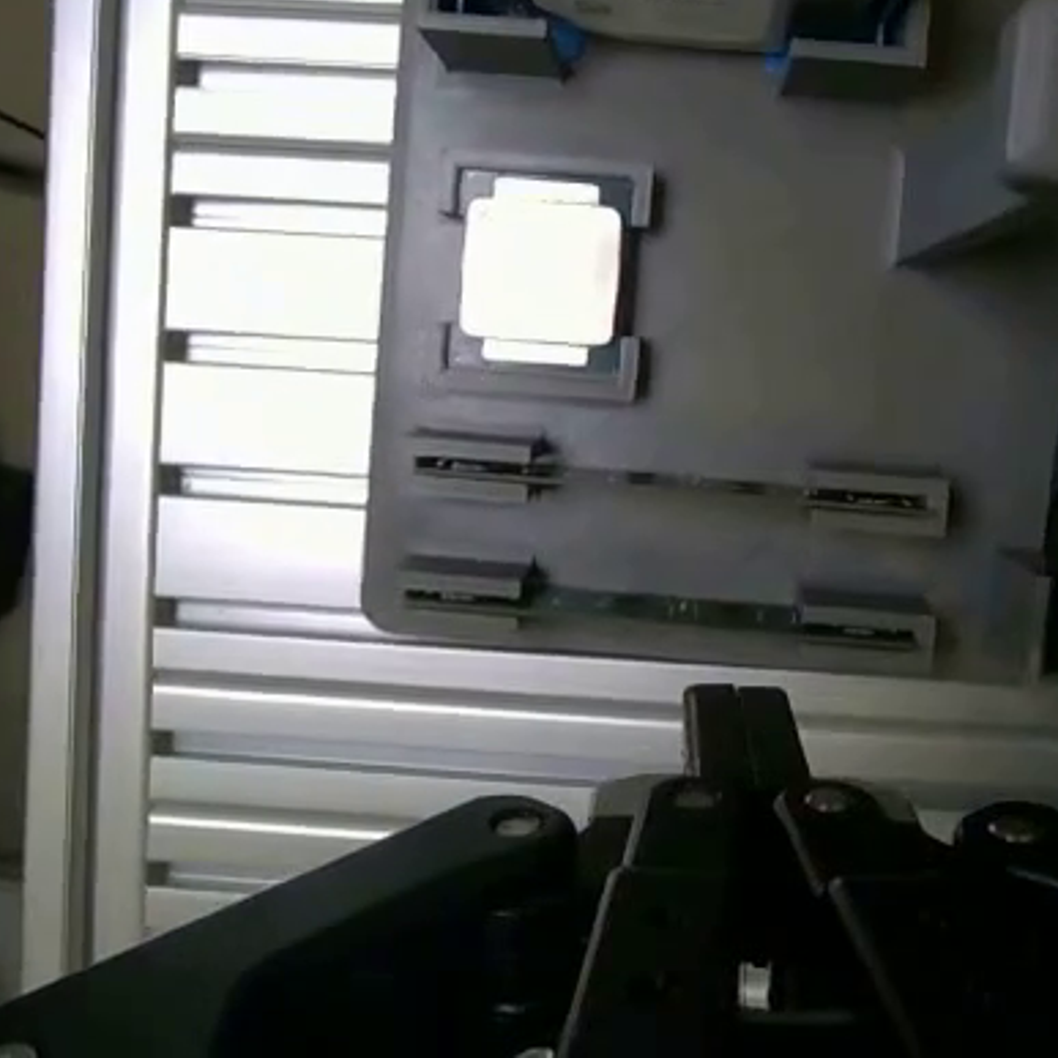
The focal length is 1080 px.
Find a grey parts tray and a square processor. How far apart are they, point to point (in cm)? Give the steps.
Grey parts tray: at (799, 354), depth ≈ 30.1 cm
Square processor: at (537, 258), depth ≈ 28.9 cm
Gap across the image ≈ 7.6 cm
Depth gap = 30.1 − 28.9 = 1.2 cm
Distance = √(gap across the image² + depth gap²) = √(7.6² + 1.2²) = 7.7 cm
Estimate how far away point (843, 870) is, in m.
0.096
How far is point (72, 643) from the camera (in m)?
0.317
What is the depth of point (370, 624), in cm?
31.8
